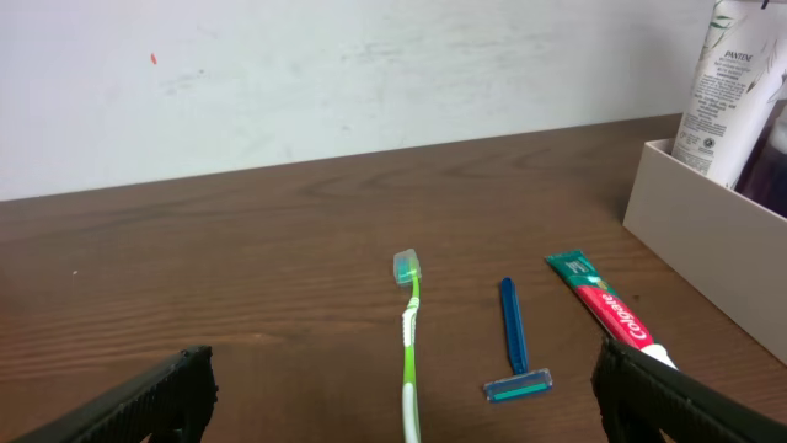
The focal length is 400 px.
Approach-axis distance from fingertips to the toothpaste tube, please. Reply in plain English.

22.9 centimetres.

Distance, please: fingertips to the green toothbrush. Reply in plain English.

Approximately 28.0 centimetres.

is the toothpaste tube on the gripper's right side

Yes

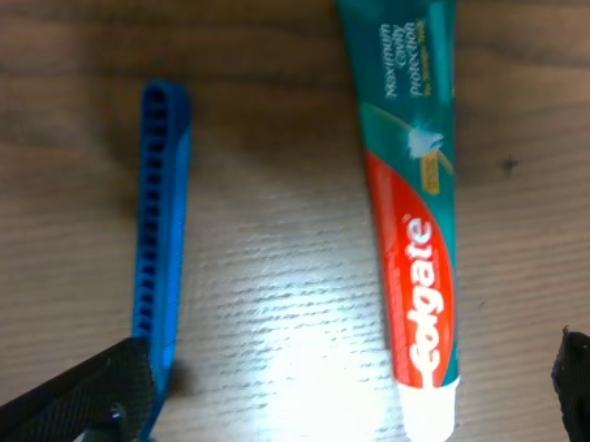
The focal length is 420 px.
Approach-axis distance from fingertips to the toothpaste tube, please. Reply in plain English.

5.2 centimetres.

Distance, please: fingertips to the blue comb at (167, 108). Reply in plain English.

Approximately 7.6 centimetres.

is the toothpaste tube on the gripper's right side

Yes

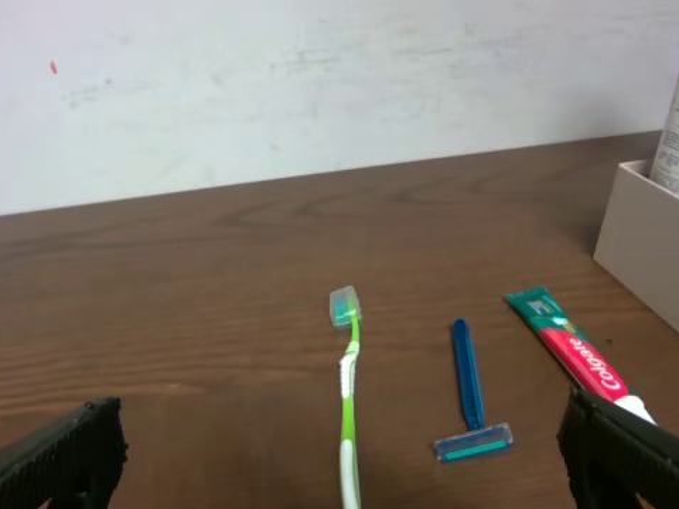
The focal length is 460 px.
Approach-axis distance from fingertips to the toothpaste tube, please. Reply in plain English.

22.9 centimetres.

Distance, please: fingertips to the green-handled toothbrush. Reply in plain English.

Approximately 28.0 centimetres.

is the toothpaste tube on the gripper's right side

Yes

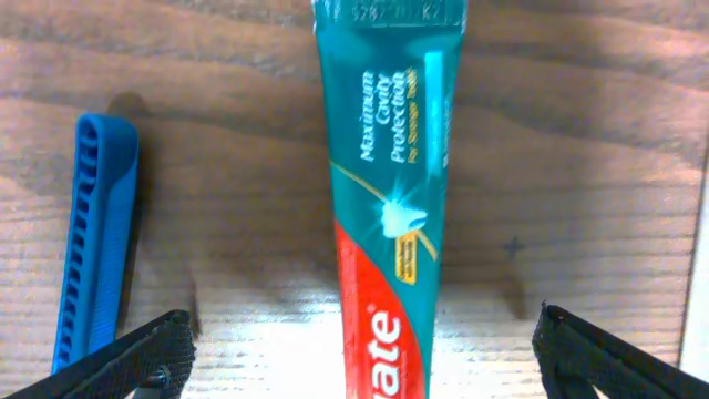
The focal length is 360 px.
Approach-axis distance from fingertips to the toothpaste tube, please. Reply in plain English.

1.3 centimetres.

Distance, please: fingertips to the blue comb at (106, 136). Reply in plain English.

Approximately 7.4 centimetres.

